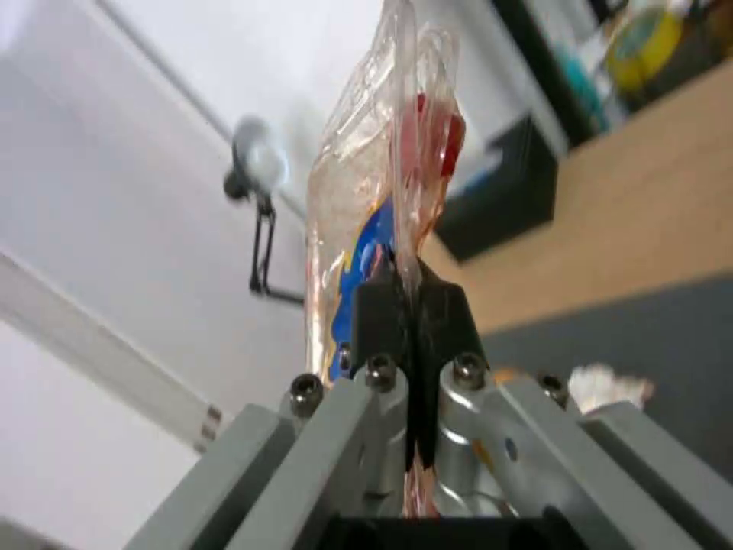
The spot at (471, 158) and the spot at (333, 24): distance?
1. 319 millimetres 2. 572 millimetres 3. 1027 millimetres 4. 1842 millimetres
1.
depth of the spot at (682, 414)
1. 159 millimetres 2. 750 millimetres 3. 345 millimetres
3.
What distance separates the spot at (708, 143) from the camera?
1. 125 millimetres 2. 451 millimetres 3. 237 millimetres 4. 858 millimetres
2.
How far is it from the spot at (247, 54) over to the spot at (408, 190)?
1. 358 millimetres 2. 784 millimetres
2.
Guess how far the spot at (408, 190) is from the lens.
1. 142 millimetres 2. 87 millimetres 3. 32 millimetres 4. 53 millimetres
1.
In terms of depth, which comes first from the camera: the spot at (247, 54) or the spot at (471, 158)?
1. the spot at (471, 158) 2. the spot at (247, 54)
1.
